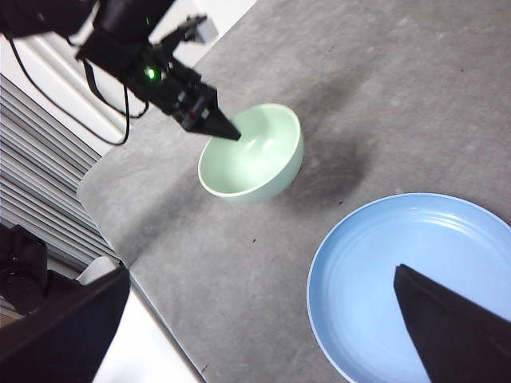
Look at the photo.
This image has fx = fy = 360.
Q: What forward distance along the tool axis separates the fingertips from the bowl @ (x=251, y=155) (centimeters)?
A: 35.2 centimeters more.
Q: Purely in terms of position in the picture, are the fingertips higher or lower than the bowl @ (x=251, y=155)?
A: In the picture, the fingertips appear lower than the bowl @ (x=251, y=155).
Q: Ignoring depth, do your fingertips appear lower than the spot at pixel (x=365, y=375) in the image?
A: No.
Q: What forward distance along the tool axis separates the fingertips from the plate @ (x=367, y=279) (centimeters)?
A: 20.4 centimeters more.
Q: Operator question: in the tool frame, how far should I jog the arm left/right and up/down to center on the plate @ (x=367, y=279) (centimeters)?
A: It's 10.7 centimeters right and 14.5 centimeters down in the gripper's frame.
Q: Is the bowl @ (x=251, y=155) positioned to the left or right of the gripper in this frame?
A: Confirmed: left.
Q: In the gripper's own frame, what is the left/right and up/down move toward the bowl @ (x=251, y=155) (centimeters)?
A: To line the gripper up with the bowl @ (x=251, y=155) in its own frame, it should move 1.3 centimeters left and 5.6 centimeters down.
